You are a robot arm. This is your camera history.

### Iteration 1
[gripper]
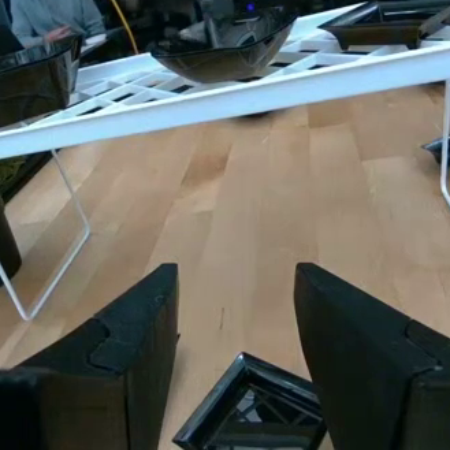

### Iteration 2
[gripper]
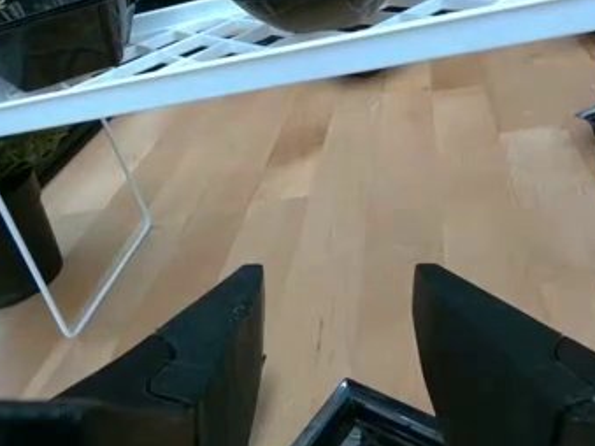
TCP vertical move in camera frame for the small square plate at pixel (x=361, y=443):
Down
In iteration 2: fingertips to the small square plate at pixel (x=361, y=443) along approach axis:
87 mm
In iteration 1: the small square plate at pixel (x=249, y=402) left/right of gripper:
Right
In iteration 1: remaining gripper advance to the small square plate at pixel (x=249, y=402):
88 mm
